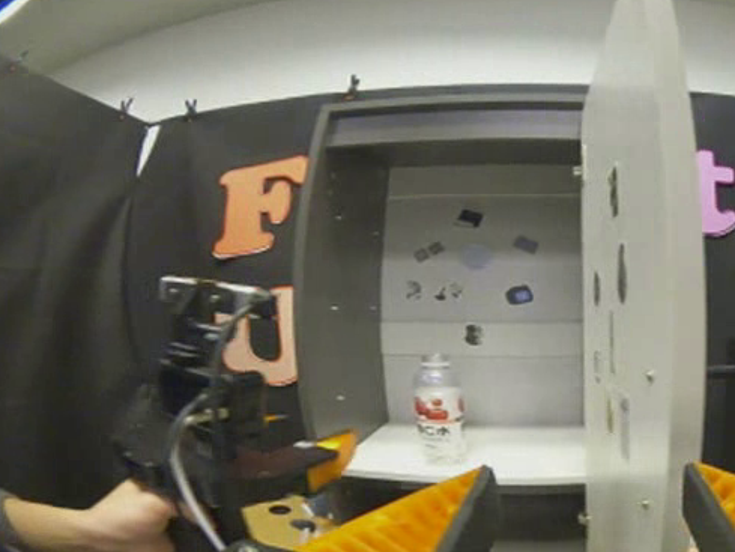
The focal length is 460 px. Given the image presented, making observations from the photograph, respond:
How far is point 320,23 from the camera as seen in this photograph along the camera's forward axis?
1459mm

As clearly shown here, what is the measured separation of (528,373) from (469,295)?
8.39 inches

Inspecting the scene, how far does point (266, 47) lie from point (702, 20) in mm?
1722

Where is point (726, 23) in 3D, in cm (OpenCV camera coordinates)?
(123.5, -127.6, 113.2)

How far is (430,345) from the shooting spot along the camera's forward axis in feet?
2.976

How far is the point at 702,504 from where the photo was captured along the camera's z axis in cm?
8.7

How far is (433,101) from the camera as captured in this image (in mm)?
584

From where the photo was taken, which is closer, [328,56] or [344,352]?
[344,352]

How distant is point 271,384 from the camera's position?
121.9cm

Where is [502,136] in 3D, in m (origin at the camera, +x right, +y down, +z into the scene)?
(0.170, -0.221, 0.585)

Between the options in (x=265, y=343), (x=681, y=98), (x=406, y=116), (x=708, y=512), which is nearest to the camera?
(x=708, y=512)

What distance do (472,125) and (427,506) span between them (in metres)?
0.580

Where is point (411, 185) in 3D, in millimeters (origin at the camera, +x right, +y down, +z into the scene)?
(81, -209, 931)

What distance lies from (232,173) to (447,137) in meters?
0.861

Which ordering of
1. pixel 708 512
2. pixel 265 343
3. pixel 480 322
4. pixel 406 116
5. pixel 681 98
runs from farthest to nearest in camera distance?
pixel 265 343, pixel 480 322, pixel 406 116, pixel 681 98, pixel 708 512

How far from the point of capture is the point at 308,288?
2.172ft

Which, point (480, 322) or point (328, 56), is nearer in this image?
point (480, 322)

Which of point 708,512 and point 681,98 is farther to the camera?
point 681,98

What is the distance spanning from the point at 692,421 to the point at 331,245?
62.6cm

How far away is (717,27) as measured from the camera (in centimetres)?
114.3

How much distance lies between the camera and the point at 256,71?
145.2cm

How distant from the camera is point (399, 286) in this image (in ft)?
3.049

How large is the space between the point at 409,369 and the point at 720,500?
84.4cm
